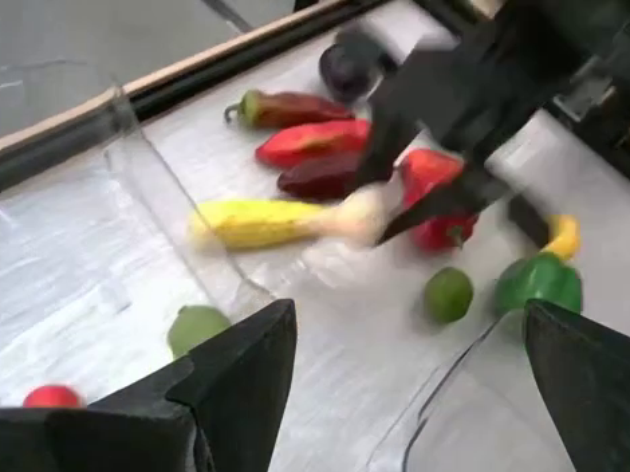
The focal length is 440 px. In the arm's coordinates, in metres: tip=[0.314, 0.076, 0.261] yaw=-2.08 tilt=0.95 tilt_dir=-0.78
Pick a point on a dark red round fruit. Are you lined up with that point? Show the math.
Dark red round fruit: pixel (51, 396)
Going straight down, the gripper lands at: (259, 448)
Offset right in the picture ≈ -0.143 m
Offset up in the picture ≈ 0.023 m
Picture right, in the arm's axes = (cos(yaw), sin(yaw)) = (cos(-2.08), sin(-2.08)) = (-0.487, -0.873)
Picture up, in the arm's axes = (-sin(yaw), cos(yaw)) = (0.873, -0.487)
Move = offset right × picture right + offset up × picture up = -0.143 × (-0.487, -0.873) + 0.023 × (0.873, -0.487) = (0.090, 0.114) m
Goal = tip + move = (0.314, 0.076) + (0.090, 0.114) = (0.404, 0.190) m
Length of the move = √(0.090² + 0.114²) = 0.145 m
Lined up (within 0.02 m)? 0.145 ≥ 0.02, so no
